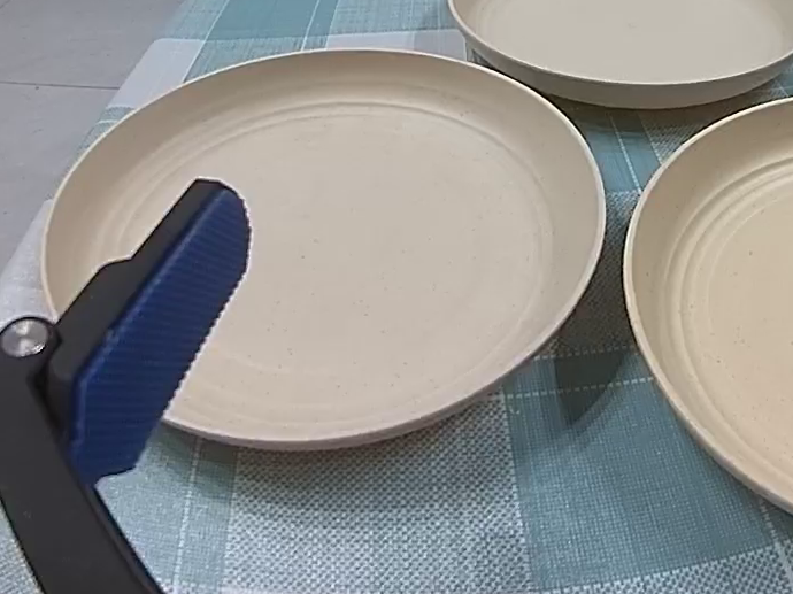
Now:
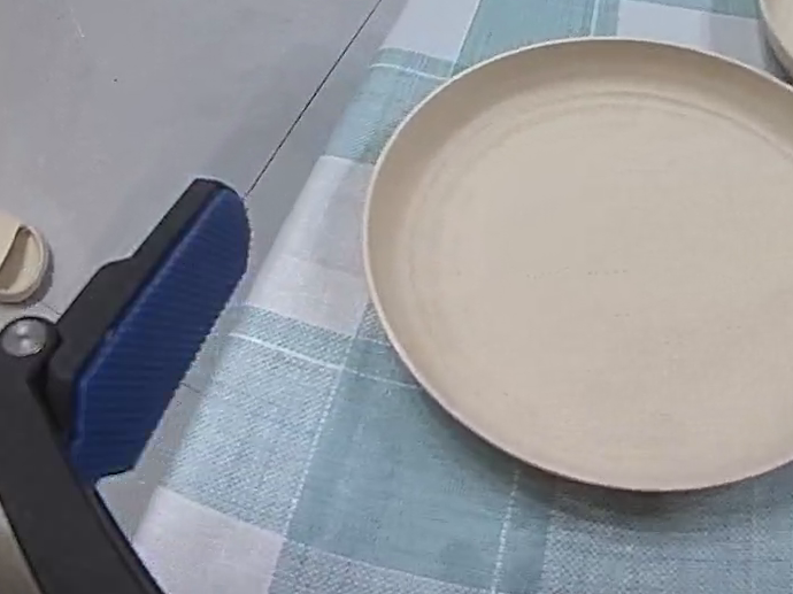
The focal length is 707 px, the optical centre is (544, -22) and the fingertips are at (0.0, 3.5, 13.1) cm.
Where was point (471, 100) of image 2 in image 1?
[156, 130]
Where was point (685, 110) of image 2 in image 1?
[375, 110]
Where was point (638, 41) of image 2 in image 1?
[319, 54]
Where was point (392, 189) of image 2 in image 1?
[83, 210]
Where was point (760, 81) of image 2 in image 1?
[441, 64]
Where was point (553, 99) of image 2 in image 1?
[242, 120]
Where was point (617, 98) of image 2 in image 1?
[307, 110]
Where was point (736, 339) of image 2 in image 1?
[427, 303]
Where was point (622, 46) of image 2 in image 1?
[301, 60]
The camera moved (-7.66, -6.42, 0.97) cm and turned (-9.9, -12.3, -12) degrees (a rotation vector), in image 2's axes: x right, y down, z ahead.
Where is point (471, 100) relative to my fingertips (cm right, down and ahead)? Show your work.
Match in image 1: (156, 130)
Lens distortion: significant, but it mostly cancels in the depth
Without the rotation = (156, 130) rotated by (9.9, 12.3, 12) degrees = (330, -62)
Shift in y = -62 − 100 = -162 px
Pixels from centre = -62 − (-22) = -40 px
Depth = (focal length × move down − pixels from centre × move ahead) / shift = (707 × (-6.42) − (-40) × 0.97) / (-162) = (-4538.94 − (-38.8)) / (-162) = -4500.14 / (-162) = 27.8 cm
Right of the camera = (x − centre x) × depth / focal length = (471 − 544) × 27.8 / 707 = -2.9 cm
Down from the camera = (y − centre y) × depth / focal length = (100 − (-22)) × 27.8 / 707 = 4.8 cm
From the fingertips = (right, down, depth) − fingertips = (-2.9, 4.8, 27.8) − (0.0, 3.5, 13.1) = (-2.9, 1.3, 14.7) cm
If I closed now, would that point be between the fingertips? no
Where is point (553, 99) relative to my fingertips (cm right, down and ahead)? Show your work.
Match in image 1: (242, 120)
Lens distortion: significant, but it mostly cancels in the depth
Without the rotation = (242, 120) rotated by (9.9, 12.3, 12) degrees = (402, -54)
Shift in y = -54 − 99 = -153 px
Pixels from centre = -54 − (-22) = -32 px
Depth = (focal length × move down − pixels from centre × move ahead) / shift = (707 × (-6.42) − (-32) × 0.97) / (-153) = (-4538.94 − (-31.04)) / (-153) = -4507.9 / (-153) = 29.5 cm
Right of the camera = (x − centre x) × depth / focal length = (553 − 544) × 29.5 / 707 = 0.4 cm
Down from the camera = (y − centre y) × depth / focal length = (99 − (-22)) × 29.5 / 707 = 5.0 cm
From the fingertips = (right, down, depth) − fingertips = (0.4, 5.0, 29.5) − (0.0, 3.5, 13.1) = (0.4, 1.5, 16.4) cm
If I closed now, would that point be between the fingertips? no
